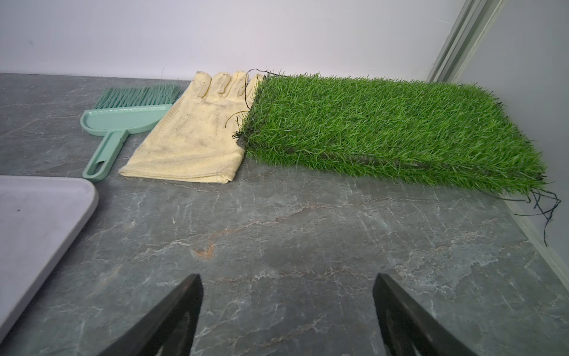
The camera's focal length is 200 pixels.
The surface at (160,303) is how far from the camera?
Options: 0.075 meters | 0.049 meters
0.075 meters
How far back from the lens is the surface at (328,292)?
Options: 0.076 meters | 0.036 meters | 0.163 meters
0.163 meters
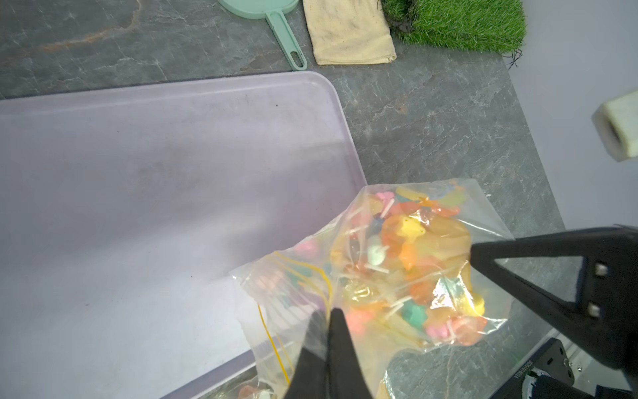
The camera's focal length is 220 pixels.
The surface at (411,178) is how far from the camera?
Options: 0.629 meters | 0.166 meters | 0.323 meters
0.323 meters
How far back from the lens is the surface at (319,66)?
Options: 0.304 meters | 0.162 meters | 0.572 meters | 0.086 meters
0.304 meters
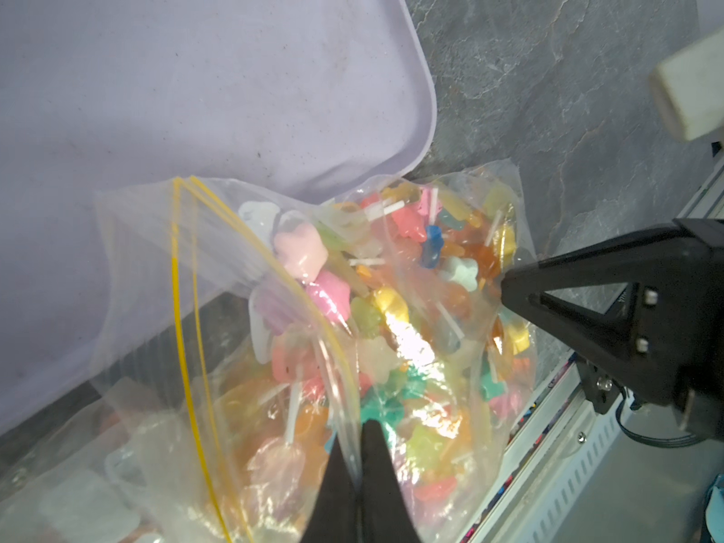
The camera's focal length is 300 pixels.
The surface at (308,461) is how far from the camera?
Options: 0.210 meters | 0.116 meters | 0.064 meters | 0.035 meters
0.116 meters
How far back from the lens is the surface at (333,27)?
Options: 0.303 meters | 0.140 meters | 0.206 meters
0.140 meters
